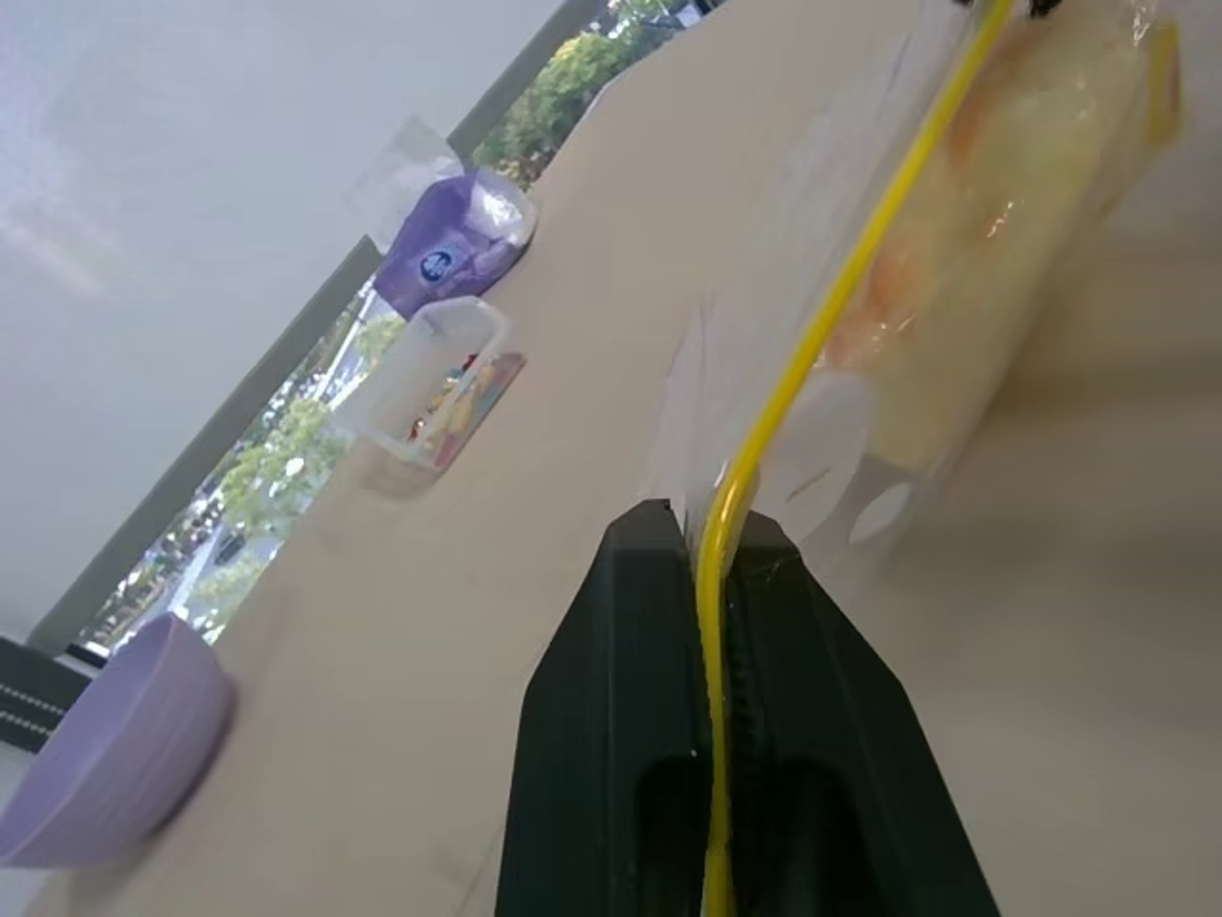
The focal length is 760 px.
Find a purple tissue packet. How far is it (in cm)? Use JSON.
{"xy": [468, 228], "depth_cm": 50.1}
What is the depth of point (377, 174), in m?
0.524
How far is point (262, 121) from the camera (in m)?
0.651
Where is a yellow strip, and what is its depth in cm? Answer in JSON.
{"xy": [732, 501], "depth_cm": 7.7}
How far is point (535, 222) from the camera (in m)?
0.528
